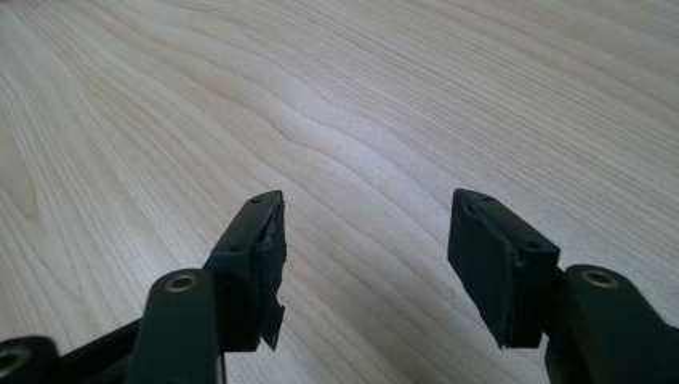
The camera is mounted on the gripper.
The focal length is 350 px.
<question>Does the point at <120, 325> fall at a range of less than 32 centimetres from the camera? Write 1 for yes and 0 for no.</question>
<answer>1</answer>
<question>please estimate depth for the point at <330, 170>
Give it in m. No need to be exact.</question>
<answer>It's about 0.15 metres away.</answer>
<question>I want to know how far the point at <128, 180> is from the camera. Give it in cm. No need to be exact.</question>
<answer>The point at <128, 180> sits about 16 centimetres away.</answer>
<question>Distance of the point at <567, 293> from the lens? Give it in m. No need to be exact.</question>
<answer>Approximately 0.06 metres.</answer>
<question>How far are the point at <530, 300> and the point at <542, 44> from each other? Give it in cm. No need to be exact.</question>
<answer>About 15 centimetres apart.</answer>
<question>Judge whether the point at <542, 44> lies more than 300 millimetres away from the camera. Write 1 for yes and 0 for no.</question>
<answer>0</answer>
